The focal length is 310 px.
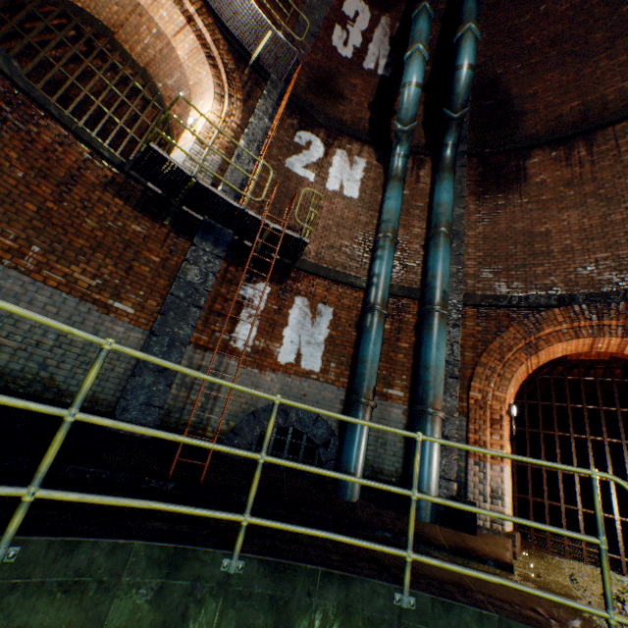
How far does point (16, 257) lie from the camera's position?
4.54m

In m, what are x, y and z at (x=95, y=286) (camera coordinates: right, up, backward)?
(-3.65, 0.47, -5.25)

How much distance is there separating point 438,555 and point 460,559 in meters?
0.38

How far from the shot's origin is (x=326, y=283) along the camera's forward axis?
24.8ft

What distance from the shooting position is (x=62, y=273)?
4.94m

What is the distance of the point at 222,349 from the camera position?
6250mm

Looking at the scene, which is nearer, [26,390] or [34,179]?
[26,390]

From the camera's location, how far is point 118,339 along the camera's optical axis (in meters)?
5.34

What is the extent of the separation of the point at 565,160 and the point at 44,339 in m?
11.8

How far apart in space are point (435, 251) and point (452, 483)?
191 inches

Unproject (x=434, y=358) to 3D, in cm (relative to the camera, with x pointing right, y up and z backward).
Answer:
(239, -89, -625)

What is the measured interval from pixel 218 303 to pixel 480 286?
235 inches

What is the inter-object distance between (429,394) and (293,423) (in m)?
2.64

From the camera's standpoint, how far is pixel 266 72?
8.56 meters

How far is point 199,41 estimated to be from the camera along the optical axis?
7.40 metres

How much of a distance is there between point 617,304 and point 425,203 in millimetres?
4844

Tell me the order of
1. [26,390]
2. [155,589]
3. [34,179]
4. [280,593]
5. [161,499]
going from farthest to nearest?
[34,179]
[26,390]
[161,499]
[280,593]
[155,589]

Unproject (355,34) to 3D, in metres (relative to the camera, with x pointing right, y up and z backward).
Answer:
(1.35, 9.01, -10.13)

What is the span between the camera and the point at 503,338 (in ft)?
21.6

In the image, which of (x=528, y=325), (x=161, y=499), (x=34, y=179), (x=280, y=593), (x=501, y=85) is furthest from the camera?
(x=501, y=85)

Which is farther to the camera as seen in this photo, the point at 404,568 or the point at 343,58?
the point at 343,58

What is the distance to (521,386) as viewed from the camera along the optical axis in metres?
9.73

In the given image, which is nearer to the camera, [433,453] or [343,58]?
[433,453]
